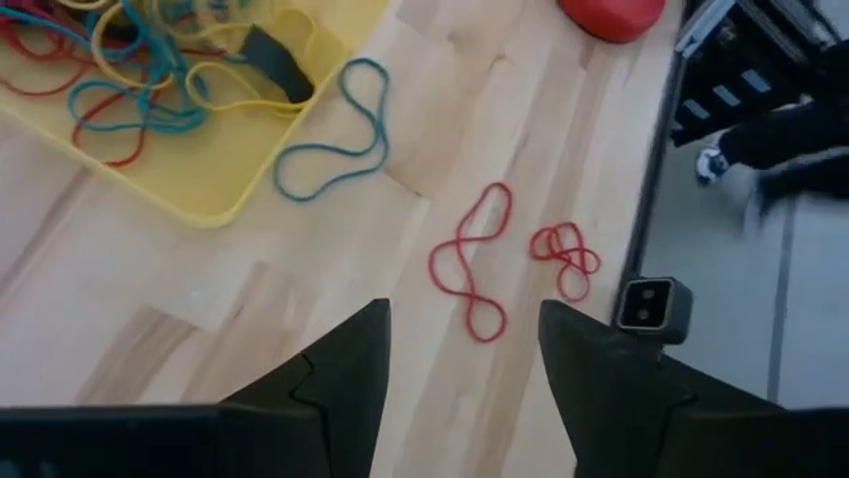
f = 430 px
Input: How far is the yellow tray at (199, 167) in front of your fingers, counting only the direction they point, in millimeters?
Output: Around 158 millimeters.
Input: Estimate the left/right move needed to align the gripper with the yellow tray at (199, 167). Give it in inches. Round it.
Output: Left by 6 inches.
